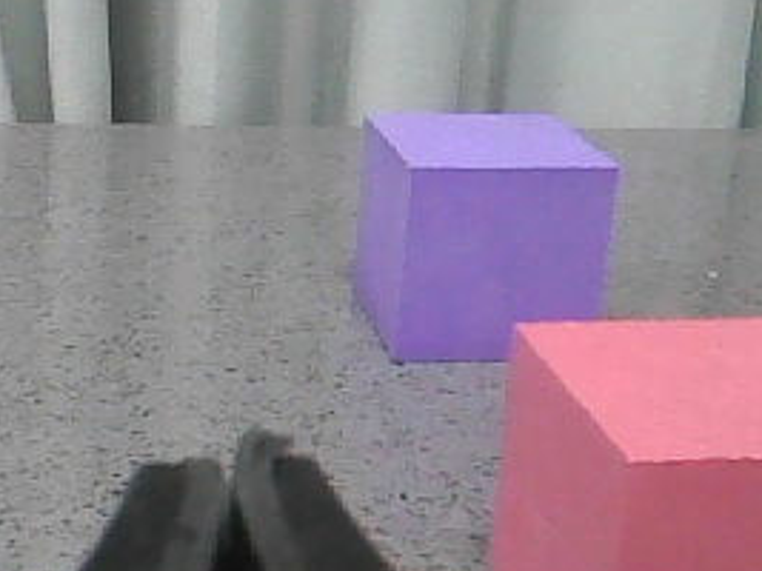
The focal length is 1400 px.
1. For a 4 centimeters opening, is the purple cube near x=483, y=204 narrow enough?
No
